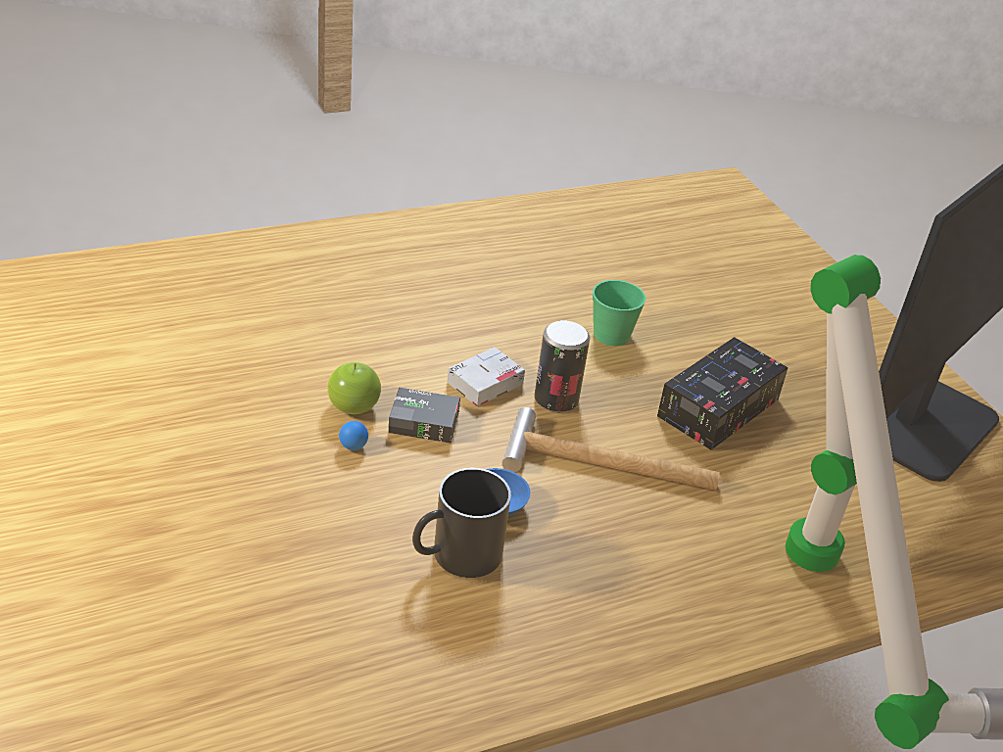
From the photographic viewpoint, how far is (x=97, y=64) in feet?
14.60

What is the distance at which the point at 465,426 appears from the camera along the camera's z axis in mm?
1738

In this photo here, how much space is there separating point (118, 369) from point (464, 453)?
0.52 metres

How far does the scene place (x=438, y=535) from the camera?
4.944 feet

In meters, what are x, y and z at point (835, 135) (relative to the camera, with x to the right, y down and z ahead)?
(1.242, -0.893, 4.576)

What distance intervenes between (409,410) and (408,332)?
223 millimetres

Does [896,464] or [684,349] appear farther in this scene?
[684,349]

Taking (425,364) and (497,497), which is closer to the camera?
(497,497)

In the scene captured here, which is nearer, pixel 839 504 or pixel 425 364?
pixel 839 504

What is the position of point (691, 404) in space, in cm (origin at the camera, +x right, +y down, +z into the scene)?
(26.7, 4.1, 173.9)

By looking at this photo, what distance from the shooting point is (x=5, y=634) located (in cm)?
138.3

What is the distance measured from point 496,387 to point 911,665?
0.71m

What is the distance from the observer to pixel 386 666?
1.40 m

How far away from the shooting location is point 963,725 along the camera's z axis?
1290 mm

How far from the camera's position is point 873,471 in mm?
1342

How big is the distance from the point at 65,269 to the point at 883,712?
136.9 centimetres

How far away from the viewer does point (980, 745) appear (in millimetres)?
2466
